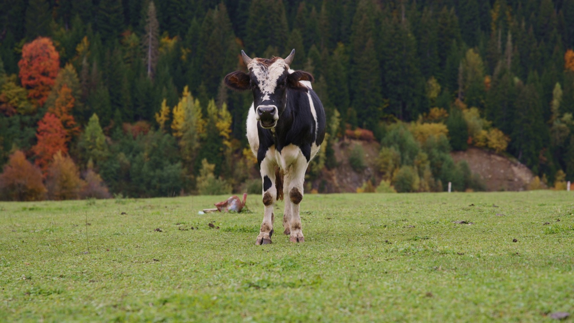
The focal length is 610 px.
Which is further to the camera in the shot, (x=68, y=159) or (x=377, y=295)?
(x=68, y=159)

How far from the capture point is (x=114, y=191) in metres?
76.9

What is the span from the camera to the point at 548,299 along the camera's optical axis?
6.22m

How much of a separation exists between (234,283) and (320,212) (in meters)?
10.5

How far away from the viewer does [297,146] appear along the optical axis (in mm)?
12055

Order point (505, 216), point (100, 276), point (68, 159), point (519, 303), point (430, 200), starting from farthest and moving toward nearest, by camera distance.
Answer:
point (68, 159) → point (430, 200) → point (505, 216) → point (100, 276) → point (519, 303)

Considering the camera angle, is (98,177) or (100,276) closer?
(100,276)

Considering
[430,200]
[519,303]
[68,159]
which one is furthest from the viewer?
[68,159]

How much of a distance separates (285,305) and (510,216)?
32.1 ft

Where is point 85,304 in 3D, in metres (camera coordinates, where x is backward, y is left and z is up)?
(-6.91, 2.29, -1.63)

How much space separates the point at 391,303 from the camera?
645cm

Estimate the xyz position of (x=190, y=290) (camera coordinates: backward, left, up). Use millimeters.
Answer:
(-7320, 1160, -1560)

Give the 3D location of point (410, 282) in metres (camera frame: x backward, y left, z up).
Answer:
(-7.38, -1.50, -1.47)

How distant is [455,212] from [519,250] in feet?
23.0

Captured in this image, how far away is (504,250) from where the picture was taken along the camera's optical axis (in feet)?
31.0

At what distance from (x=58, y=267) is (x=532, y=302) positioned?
7.11 meters

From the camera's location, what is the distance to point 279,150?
39.1ft

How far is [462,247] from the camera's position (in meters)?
9.93

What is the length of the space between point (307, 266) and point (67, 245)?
20.5 ft

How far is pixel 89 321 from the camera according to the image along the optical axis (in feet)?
20.2

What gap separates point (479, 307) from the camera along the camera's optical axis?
6.12 meters

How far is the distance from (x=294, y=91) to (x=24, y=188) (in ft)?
119
